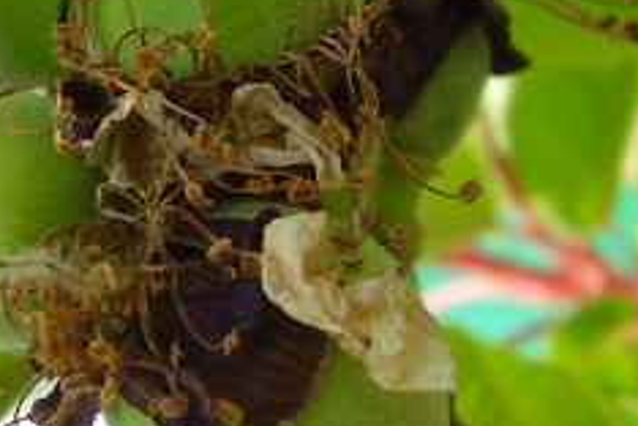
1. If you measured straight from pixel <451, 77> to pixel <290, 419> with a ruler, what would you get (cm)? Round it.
3 cm
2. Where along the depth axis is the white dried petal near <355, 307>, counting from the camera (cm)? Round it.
10 cm
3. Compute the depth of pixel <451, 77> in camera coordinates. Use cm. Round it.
12 cm
